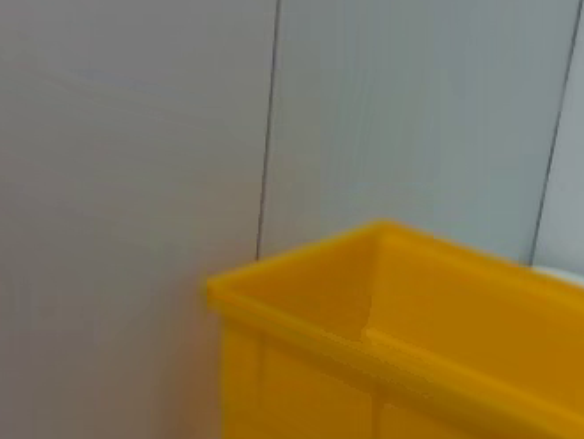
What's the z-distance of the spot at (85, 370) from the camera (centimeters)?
Roughly 45.4 centimeters.
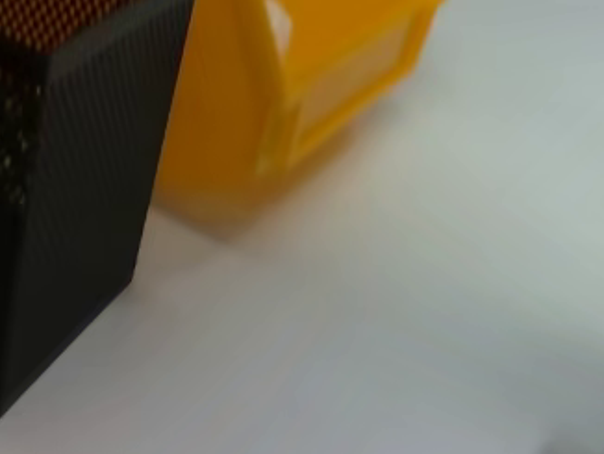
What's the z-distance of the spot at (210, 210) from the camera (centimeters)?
Roughly 38.2 centimeters.
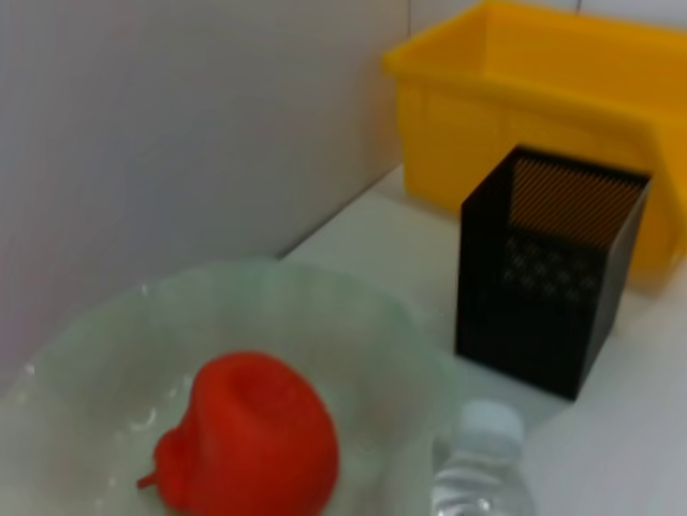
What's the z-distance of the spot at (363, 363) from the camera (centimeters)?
Roughly 35.1 centimeters.
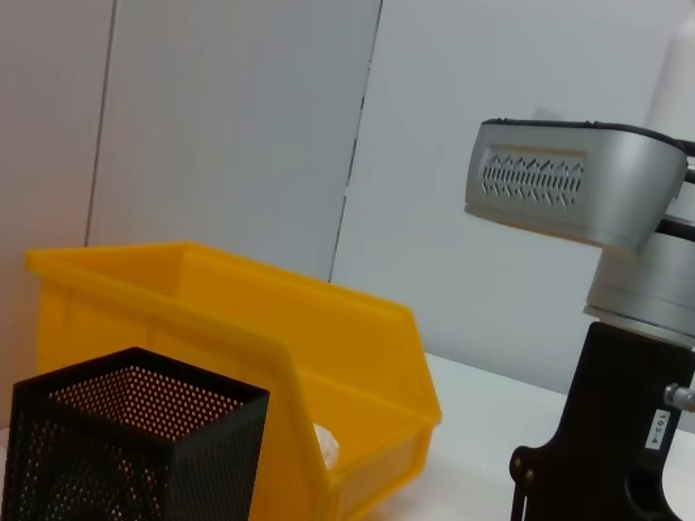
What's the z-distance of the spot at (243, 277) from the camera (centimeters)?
Roughly 53.5 centimeters.
